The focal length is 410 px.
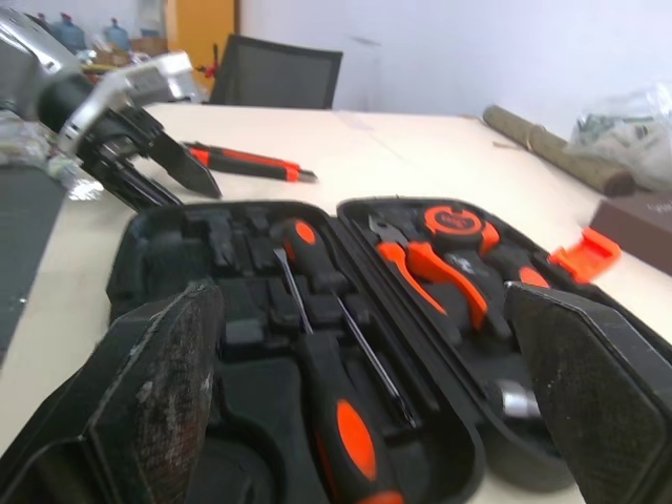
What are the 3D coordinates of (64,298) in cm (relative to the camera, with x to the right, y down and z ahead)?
(-16.9, 3.1, 25.5)

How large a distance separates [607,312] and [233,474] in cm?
14.4

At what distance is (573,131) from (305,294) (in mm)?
582

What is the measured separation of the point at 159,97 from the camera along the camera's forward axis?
33.3 centimetres

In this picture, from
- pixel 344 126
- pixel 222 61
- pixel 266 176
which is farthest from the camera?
pixel 222 61

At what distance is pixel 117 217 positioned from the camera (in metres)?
0.341

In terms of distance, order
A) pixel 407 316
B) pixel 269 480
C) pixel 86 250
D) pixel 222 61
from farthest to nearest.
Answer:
pixel 222 61 → pixel 86 250 → pixel 407 316 → pixel 269 480

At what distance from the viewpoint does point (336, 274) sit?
26.2 cm

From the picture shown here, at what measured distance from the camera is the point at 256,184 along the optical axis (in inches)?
17.44

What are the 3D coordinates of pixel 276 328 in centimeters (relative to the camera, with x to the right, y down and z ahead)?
(-3.2, 4.2, 22.4)

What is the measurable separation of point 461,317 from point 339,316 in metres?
0.077

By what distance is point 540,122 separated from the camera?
0.811 meters

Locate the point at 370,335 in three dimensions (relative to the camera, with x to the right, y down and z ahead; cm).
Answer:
(1.9, 4.8, 23.1)

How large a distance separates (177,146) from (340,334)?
0.235 metres

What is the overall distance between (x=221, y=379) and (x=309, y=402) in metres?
0.042

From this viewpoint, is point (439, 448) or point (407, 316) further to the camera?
point (407, 316)

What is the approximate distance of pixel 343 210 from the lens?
0.341 meters

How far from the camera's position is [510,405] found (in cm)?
19.1

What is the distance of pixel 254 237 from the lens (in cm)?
30.6

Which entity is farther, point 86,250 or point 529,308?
point 86,250

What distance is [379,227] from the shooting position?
0.343 metres

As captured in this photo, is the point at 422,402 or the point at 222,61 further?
the point at 222,61

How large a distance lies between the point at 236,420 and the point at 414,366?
8.9cm
